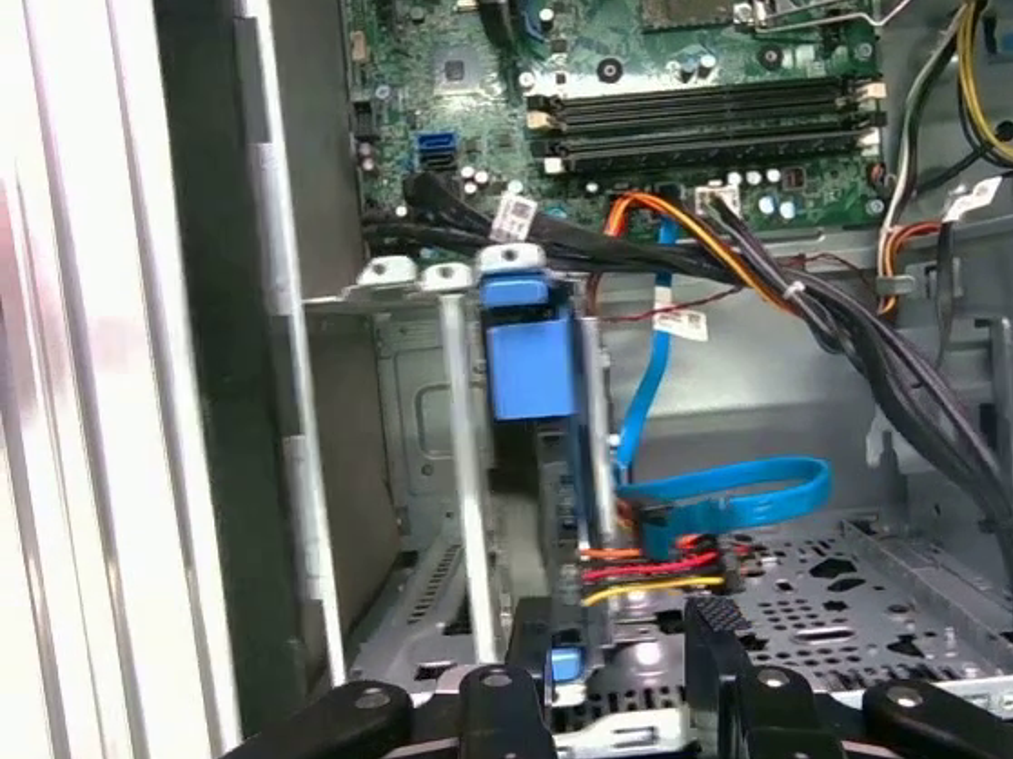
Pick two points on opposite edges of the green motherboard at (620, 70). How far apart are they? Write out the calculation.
Physical span ~ 24.4 cm
Endpoints: (351, 70), (877, 70)
Apparent span = 877 - 351 = 526 px
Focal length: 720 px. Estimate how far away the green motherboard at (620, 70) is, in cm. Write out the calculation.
Distance from the camera = focal length * physical span / apparent span = 720 * 24.4 / 526 = 33.4 cm
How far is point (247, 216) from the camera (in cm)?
18.0
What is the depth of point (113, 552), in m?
0.183
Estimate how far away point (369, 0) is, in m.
0.329
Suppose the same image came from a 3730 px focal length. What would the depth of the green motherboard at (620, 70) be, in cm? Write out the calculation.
Distance from the camera = focal length * physical span / apparent span = 3730 * 24.4 / 526 = 173.0 cm
